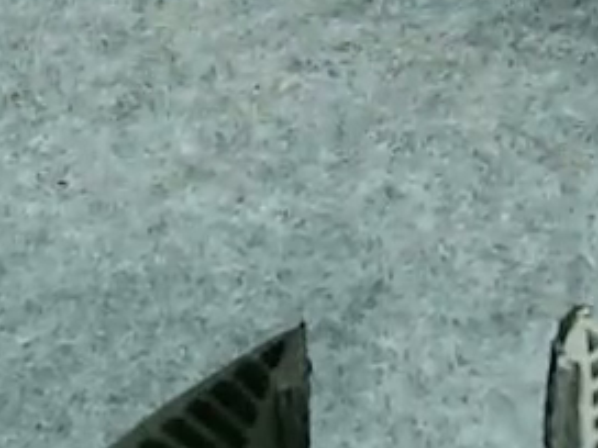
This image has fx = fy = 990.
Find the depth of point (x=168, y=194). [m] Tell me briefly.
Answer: 0.185 m, roughly.
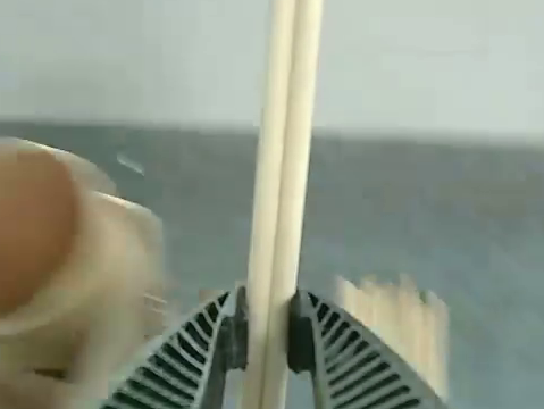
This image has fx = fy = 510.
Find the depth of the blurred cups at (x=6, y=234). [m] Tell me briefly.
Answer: 0.208 m, roughly.
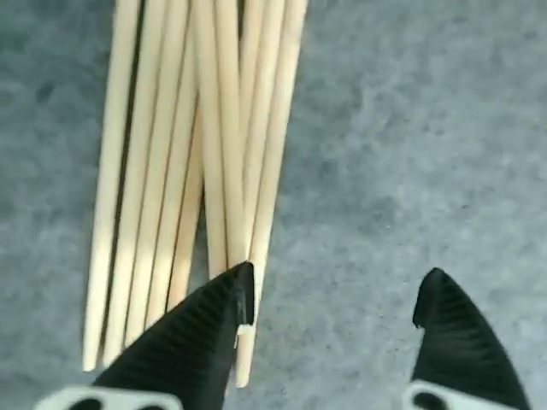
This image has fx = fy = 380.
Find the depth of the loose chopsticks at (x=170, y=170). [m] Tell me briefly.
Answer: 0.127 m, roughly.
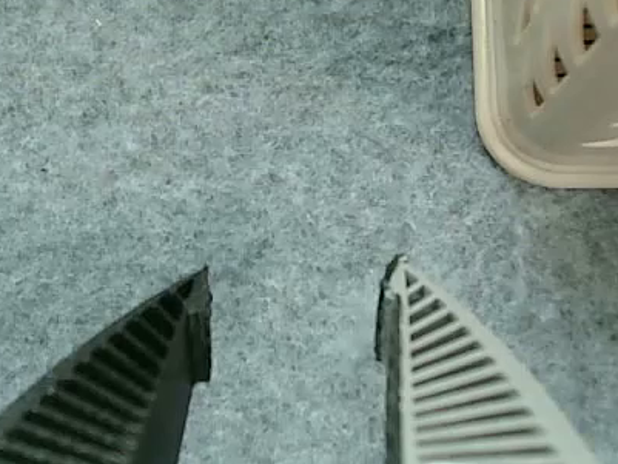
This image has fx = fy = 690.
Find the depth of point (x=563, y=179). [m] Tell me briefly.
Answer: 0.172 m, roughly.
